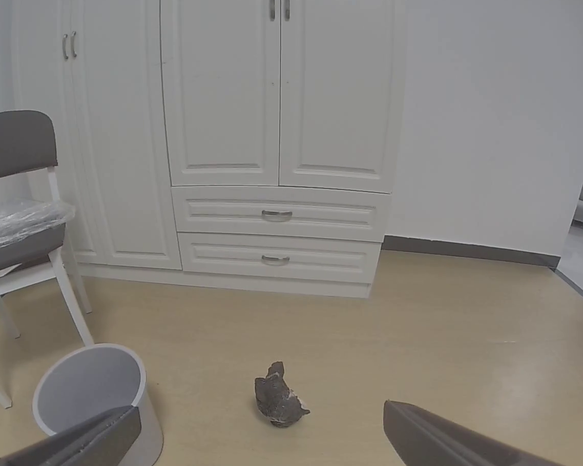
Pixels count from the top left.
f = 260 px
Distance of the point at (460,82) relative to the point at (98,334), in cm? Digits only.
204.5
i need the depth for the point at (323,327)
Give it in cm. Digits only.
90.9
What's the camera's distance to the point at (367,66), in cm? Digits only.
78.4
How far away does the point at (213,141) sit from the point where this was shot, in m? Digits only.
0.880
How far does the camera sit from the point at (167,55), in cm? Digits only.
76.8
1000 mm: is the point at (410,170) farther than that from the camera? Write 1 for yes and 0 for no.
1
